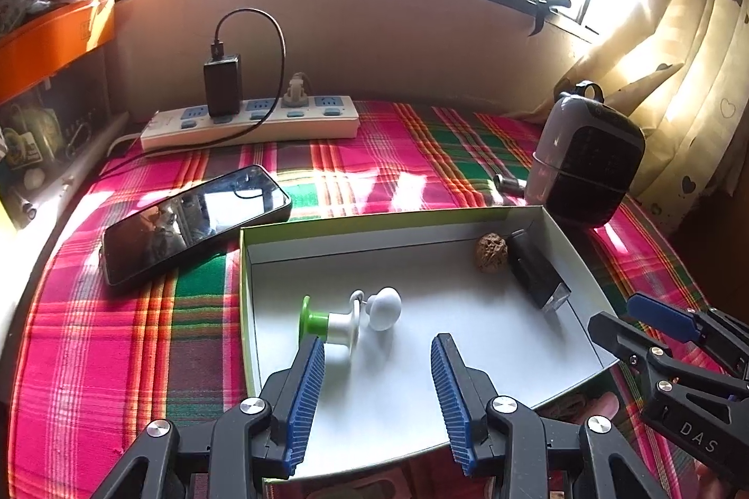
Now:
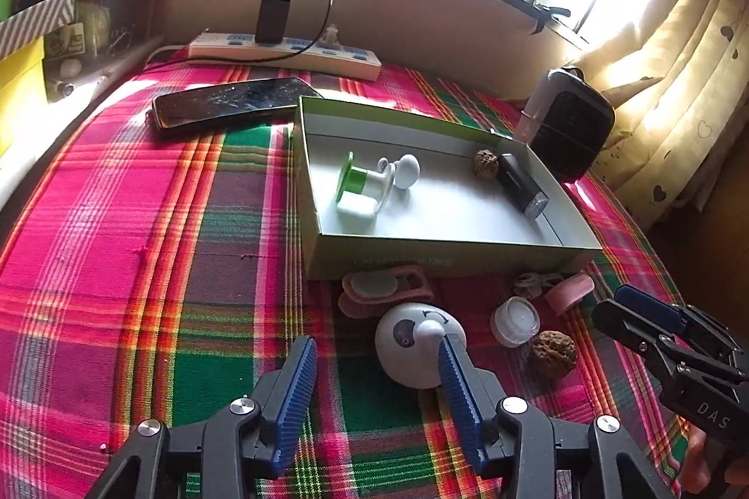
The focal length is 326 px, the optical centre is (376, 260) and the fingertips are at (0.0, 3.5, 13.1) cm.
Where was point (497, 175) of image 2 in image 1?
[507, 262]
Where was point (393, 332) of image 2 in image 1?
out of view
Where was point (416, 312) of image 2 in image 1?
out of view
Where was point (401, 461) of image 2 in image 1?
out of view
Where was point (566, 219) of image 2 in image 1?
[592, 303]
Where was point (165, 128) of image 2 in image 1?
[112, 286]
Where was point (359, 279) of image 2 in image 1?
out of view
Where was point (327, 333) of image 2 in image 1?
out of view
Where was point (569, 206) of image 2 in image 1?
[595, 282]
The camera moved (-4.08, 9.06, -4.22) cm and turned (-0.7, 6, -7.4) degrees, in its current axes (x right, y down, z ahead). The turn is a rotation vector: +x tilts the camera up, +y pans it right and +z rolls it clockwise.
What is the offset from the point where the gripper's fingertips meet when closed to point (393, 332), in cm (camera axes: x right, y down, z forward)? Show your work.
Match in image 1: out of view, so can't triangulate
Depth ≈ 14.2 cm
Right of the camera = (x - centre x) · depth / focal length = (393 - 376) · 14.2 / 326 = 0.7 cm
Down from the camera = (y - centre y) · depth / focal length = (332 - 260) · 14.2 / 326 = 3.1 cm
From the fingertips = (right, down, depth) - fingertips = (0.7, 3.1, 14.2) - (0.0, 3.5, 13.1) = (0.7, -0.4, 1.1) cm
Between the fingers? maybe
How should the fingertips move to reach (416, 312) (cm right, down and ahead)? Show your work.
Match in image 1: out of view, so can't triangulate
Depth ≈ 14.7 cm
Right of the camera = (x - centre x) · depth / focal length = (416 - 376) · 14.7 / 326 = 1.8 cm
Down from the camera = (y - centre y) · depth / focal length = (312 - 260) · 14.7 / 326 = 2.3 cm
From the fingertips = (right, down, depth) - fingertips = (1.8, 2.3, 14.7) - (0.0, 3.5, 13.1) = (1.8, -1.2, 1.6) cm
Between the fingers? no
